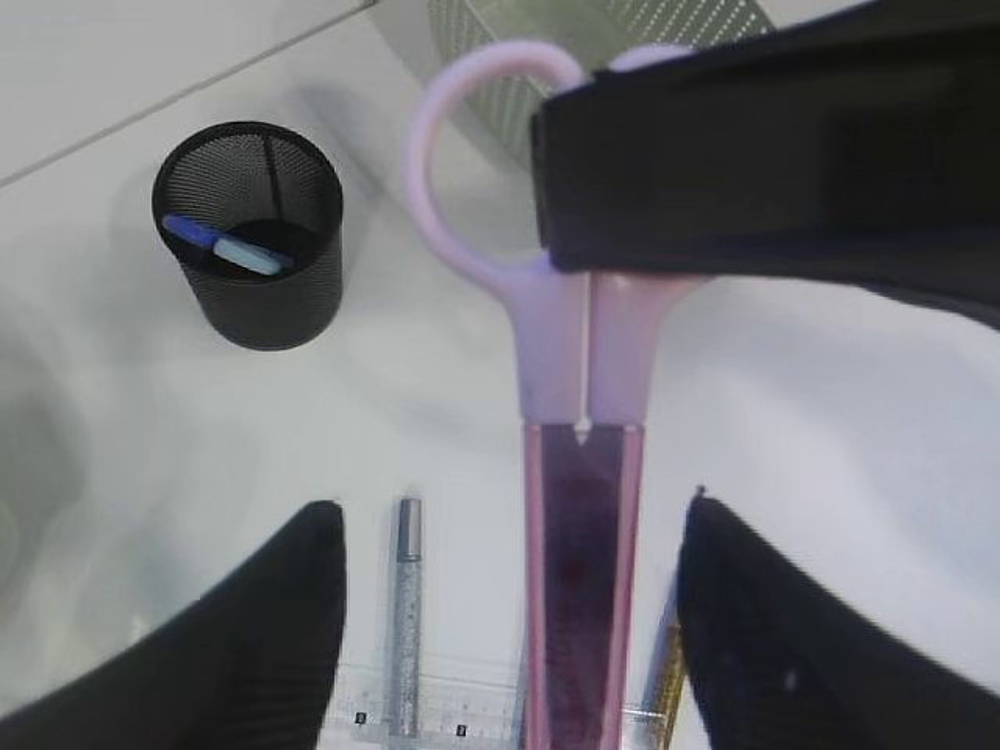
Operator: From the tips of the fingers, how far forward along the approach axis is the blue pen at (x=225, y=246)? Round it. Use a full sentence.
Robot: In the pointing direction, the distance still to close between the jaws and the blue pen at (x=225, y=246) is 9 inches.
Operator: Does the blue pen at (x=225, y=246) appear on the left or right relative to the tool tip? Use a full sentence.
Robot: In the photo, the blue pen at (x=225, y=246) is found to the left of the gripper.
